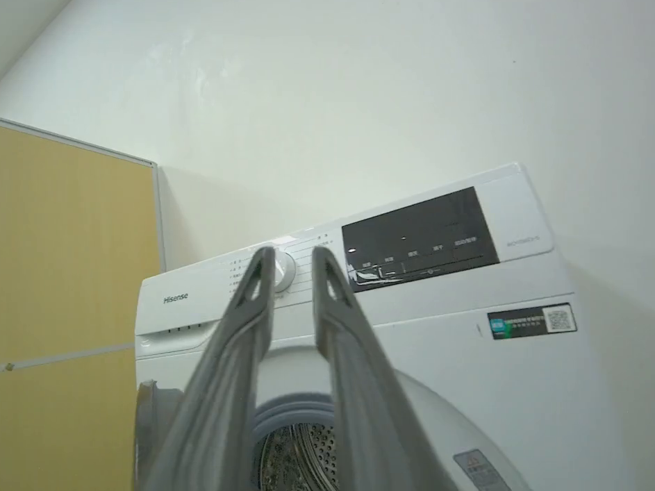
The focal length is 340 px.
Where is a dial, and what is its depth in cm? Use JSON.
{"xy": [285, 271], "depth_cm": 45.1}
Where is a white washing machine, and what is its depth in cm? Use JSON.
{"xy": [448, 255], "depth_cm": 35.3}
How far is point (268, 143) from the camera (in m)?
1.087
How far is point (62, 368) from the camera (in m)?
0.942
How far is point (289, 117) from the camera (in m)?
1.056
